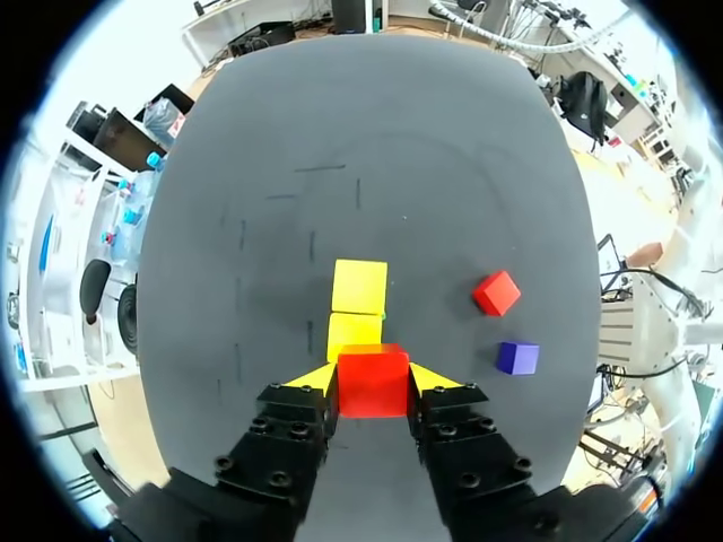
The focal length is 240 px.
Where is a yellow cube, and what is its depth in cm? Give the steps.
Pixel: (359, 281)
Endpoints: (357, 313), (361, 261)
Size in the image = √((361 − 357)² + (313 − 261)²) = 52 px
True size ≈ 3.0 cm
Distance from the camera = focal length × true size ÷ size in the image = 240 × 3.0 ÷ 52 = 13.8 cm
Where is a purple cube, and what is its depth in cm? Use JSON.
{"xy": [517, 356], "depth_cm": 18.3}
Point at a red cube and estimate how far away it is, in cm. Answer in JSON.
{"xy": [495, 294], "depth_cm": 19.2}
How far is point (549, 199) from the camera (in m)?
0.236
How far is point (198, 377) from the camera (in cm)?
21.2
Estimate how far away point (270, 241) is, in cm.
23.3
